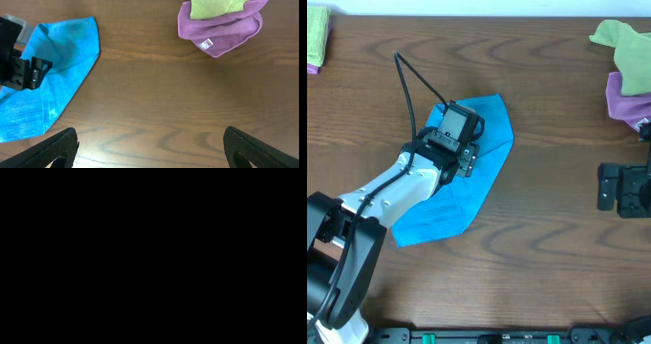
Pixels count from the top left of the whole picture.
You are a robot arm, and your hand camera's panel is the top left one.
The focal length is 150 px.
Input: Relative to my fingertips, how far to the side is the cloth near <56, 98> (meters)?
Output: Roughly 0.23 meters to the left.
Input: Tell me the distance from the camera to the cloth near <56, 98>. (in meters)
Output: Its depth is about 0.38 meters.
